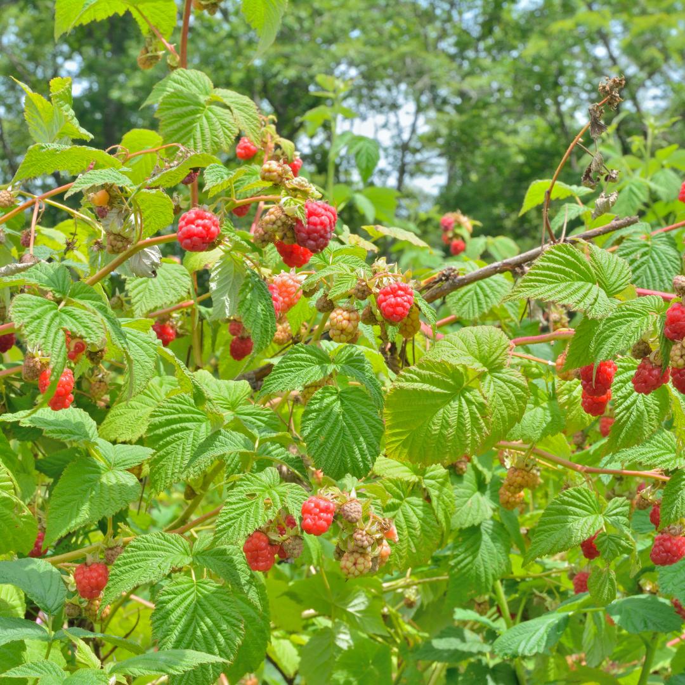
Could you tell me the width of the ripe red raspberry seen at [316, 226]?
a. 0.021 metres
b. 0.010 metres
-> a
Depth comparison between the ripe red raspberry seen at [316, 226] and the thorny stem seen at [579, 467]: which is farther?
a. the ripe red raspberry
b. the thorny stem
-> b
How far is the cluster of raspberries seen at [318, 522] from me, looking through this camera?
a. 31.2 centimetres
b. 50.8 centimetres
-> b
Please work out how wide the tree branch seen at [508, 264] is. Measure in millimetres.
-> 6 millimetres
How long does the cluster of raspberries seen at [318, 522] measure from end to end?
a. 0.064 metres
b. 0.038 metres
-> a
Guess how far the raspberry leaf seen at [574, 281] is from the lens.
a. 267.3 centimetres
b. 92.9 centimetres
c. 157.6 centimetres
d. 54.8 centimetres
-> d
